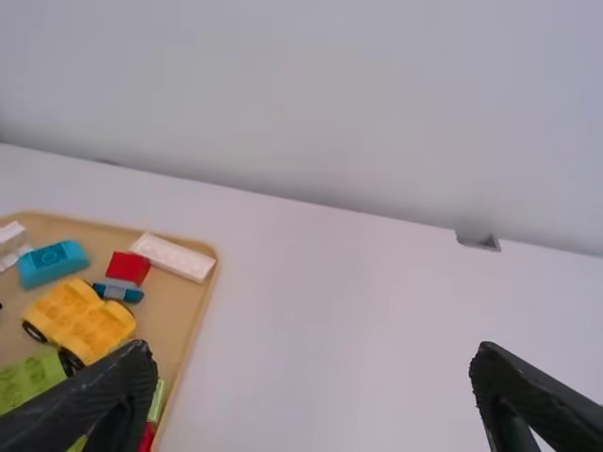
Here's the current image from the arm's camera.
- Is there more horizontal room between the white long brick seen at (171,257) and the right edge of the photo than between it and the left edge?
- Yes.
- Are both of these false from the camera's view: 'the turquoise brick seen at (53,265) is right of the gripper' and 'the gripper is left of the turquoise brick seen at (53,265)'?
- Yes.
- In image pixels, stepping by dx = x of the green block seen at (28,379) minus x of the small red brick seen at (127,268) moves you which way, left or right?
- Left.
